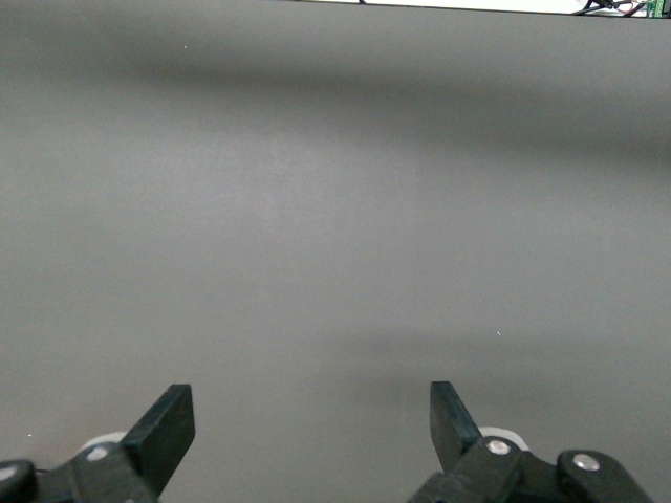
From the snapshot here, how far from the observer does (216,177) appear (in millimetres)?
596

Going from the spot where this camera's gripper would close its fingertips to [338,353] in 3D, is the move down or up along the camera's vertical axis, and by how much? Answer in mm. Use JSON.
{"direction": "down", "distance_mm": 84}

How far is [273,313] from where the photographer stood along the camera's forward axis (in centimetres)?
60.5

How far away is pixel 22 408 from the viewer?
2.008ft

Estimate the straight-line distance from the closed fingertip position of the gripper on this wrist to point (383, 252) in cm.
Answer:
44.9

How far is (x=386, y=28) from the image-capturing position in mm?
586

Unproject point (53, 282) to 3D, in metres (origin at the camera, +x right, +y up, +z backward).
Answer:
(-0.427, -0.040, -0.603)

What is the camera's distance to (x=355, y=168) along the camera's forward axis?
1.955ft

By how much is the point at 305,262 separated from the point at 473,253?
0.816 feet

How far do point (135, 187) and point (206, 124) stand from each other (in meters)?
0.139

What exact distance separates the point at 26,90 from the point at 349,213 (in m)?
0.506

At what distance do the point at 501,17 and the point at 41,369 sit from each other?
86.1 centimetres

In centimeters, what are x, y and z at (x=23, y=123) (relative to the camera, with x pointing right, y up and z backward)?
(-46.3, 19.5, -59.2)

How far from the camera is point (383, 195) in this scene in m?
0.598

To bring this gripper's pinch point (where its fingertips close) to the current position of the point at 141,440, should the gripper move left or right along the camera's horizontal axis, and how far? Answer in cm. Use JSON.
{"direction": "left", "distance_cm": 4.6}

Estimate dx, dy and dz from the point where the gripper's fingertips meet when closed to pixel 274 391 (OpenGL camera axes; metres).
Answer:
(-0.087, -0.142, -0.447)

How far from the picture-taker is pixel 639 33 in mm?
586

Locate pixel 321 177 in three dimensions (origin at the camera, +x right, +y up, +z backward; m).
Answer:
(-0.026, 0.115, -0.596)

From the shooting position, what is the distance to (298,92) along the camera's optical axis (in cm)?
59.1

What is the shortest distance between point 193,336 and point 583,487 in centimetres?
58.9

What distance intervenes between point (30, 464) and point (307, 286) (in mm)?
501

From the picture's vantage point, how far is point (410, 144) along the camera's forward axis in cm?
59.4
